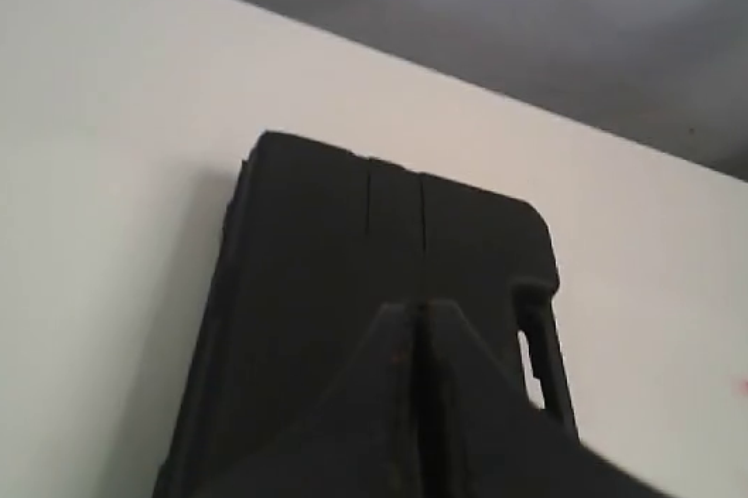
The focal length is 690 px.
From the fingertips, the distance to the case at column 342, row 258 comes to 268 mm.
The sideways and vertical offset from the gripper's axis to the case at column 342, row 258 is 40 mm left and 95 mm down.
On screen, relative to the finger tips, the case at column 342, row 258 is higher.
